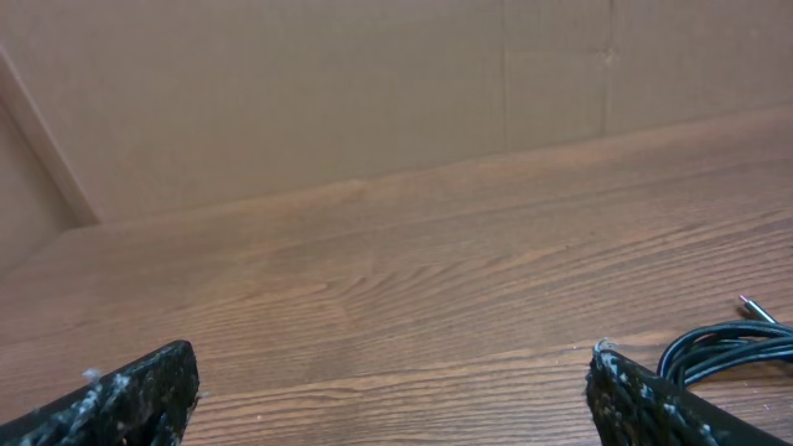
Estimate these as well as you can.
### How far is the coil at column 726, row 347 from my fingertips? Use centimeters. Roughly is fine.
roughly 26 centimeters

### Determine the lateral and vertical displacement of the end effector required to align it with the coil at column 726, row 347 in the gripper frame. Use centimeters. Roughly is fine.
21 centimeters to the right / 11 centimeters down

